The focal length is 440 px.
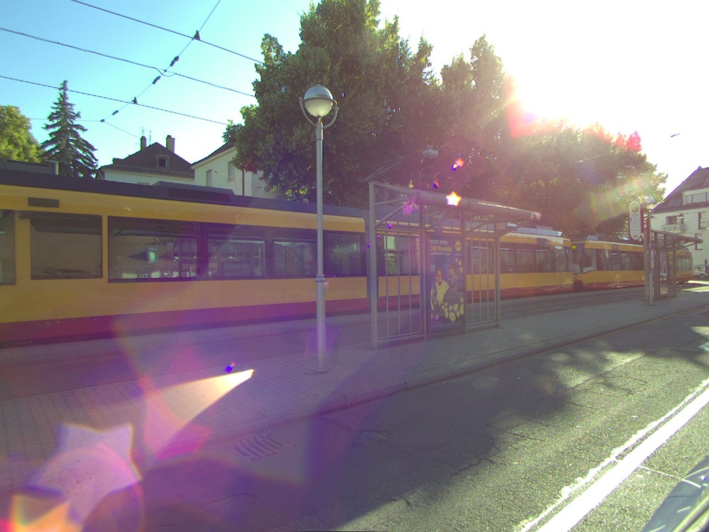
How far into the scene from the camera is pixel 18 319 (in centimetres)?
777

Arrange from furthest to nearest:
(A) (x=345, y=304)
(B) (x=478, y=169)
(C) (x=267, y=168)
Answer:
(B) (x=478, y=169) → (C) (x=267, y=168) → (A) (x=345, y=304)

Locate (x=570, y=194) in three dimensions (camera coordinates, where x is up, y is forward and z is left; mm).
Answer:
(5022, 32440, -15724)

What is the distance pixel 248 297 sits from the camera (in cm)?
1082

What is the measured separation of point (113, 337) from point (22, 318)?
196 centimetres

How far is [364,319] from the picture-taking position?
11438 mm

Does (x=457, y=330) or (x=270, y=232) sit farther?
(x=270, y=232)

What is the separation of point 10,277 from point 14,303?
1.53ft

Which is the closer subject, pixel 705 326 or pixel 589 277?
pixel 705 326

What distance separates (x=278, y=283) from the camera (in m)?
11.4

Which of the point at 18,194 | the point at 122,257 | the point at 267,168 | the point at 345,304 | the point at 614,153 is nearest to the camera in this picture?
the point at 18,194

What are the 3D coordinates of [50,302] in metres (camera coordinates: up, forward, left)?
(-0.65, 8.09, 5.69)

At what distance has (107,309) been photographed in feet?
28.7

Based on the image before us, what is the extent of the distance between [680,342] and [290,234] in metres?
10.4

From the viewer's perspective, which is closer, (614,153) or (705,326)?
(705,326)

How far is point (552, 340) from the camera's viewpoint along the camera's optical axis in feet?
27.4

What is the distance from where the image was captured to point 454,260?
8861 mm

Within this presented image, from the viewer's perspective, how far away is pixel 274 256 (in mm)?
11130

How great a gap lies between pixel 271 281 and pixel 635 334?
27.2ft

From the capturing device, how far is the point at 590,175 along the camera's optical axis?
107ft

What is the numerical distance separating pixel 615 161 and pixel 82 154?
47.2 m

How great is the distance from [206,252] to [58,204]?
9.76ft

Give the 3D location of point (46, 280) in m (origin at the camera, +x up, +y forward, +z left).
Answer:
(-0.26, 8.04, 5.73)
